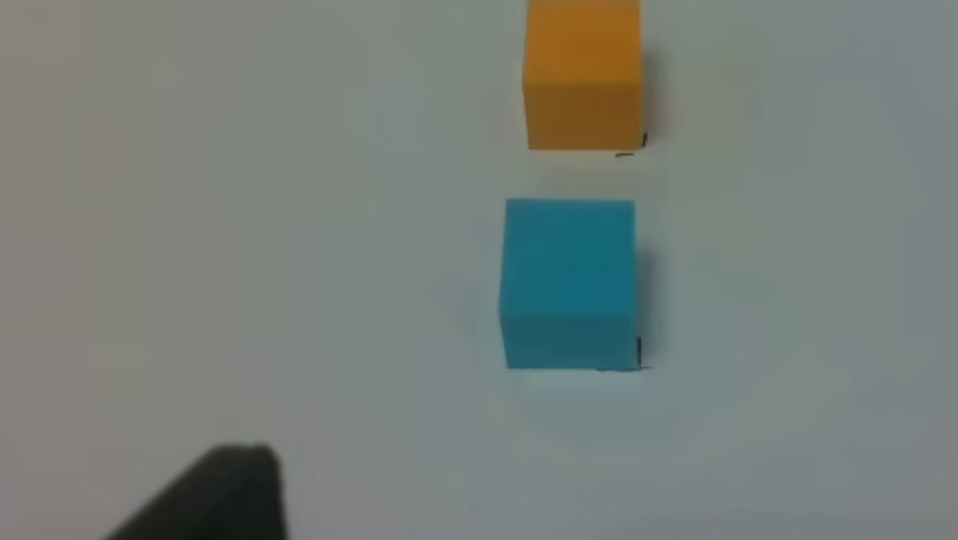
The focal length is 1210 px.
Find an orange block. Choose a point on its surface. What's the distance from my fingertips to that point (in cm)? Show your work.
Where the fingertips would meet: pixel (624, 485), depth ≈ 12.0 cm
Orange block: pixel (582, 68), depth ≈ 41.4 cm
Ahead = object depth - fingertip depth = 41.4 - 12.0 = 29.4 cm
Right of the fingertips ≈ -0.8 cm
Down from the fingertips ≈ -6.9 cm
Straight-line distance = √(ahead² + right² + down²) = √(29.4² + (-0.8)² + (-6.9)²) = 30.2 cm
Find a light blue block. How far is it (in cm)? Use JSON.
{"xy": [570, 281], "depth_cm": 36.8}
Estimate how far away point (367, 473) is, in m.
0.376
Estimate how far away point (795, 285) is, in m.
0.413
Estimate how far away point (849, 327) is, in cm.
40.4
